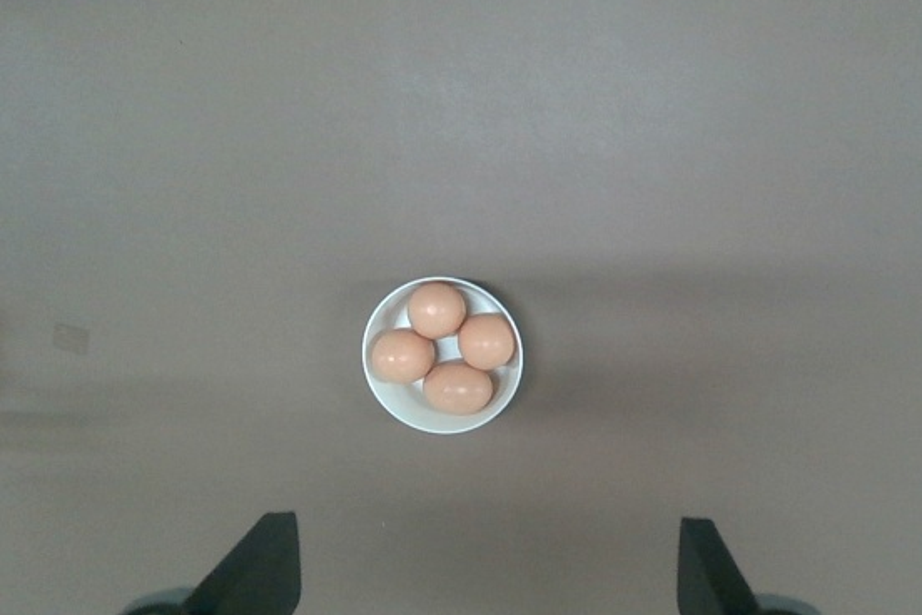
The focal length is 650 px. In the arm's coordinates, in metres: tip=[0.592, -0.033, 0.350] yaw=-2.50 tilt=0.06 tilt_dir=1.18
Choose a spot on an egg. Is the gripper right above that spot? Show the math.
Egg: pixel (458, 386)
Spot straight below the gripper: (544, 306)
Error right in the picture: about -0.063 m
Error up in the picture: about -0.052 m
Picture right, in the arm's axes = (cos(yaw), sin(yaw)) = (cos(-2.50), sin(-2.50)) = (-0.801, -0.598)
Picture up, in the arm's axes = (-sin(yaw), cos(yaw)) = (0.598, -0.801)
Move = error right * picture right + error up * picture up = -0.063 * (-0.801, -0.598) + (-0.052) * (0.598, -0.801) = (0.019, 0.079) m
New position = tip + move = (0.592, -0.033) + (0.019, 0.079) = (0.611, 0.046) m
Length of the move = sqrt(0.019^2 + 0.079^2) = 0.081 m
Lined up (within 0.02 m)? 0.081 >= 0.02, so no
